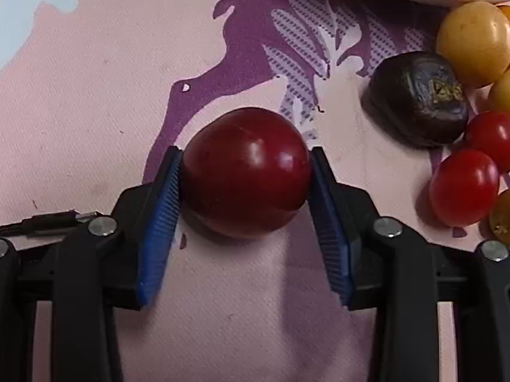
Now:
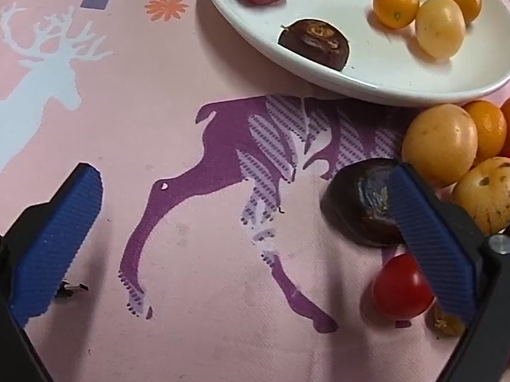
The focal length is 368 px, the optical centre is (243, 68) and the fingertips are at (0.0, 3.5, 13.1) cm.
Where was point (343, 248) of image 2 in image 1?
[391, 150]
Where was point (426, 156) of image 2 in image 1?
[466, 51]
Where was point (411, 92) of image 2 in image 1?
out of view
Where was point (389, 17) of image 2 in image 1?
out of view
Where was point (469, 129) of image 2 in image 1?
[505, 26]
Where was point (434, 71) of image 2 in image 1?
out of view
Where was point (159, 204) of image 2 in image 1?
[181, 108]
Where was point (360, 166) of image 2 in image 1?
[402, 58]
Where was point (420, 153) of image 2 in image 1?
[459, 47]
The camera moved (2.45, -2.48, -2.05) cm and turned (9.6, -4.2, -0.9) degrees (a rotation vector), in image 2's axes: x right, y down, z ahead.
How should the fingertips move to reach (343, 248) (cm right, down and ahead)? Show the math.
Match in image 1: (391, 150)
Lens distortion: large, but it has little effect on this depth
With the camera's turn undone = (391, 150) rotated by (-9.6, 4.2, 0.9) degrees = (431, 225)
Parallax in x = 431 - 343 = 88 px
Pixels from centre = 431 - 243 = 188 px
Depth = (focal length × move right - pixels from centre × move ahead) / parallax = (368 × 2.45 - 188 × (-2.05)) / 88 = (901.6 - (-385.4)) / 88 = 1287 / 88 = 14.6 cm
Right of the camera ≈ 4.5 cm
Down from the camera ≈ 8.0 cm
From the fingertips = (right, down, depth) - fingertips = (4.5, 8.0, 14.6) - (0.0, 3.5, 13.1) = (4.5, 4.5, 1.5) cm
Between the fingers? no
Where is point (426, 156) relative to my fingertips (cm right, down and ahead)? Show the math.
Match in image 1: (466, 51)
Lens distortion: too large to triangulate
Depth ≈ 15.7 cm
Right of the camera ≈ 8.8 cm
Down from the camera ≈ 4.2 cm
From the fingertips = (right, down, depth) - fingertips = (8.8, 4.2, 15.7) - (0.0, 3.5, 13.1) = (8.8, 0.7, 2.6) cm
Between the fingers? no
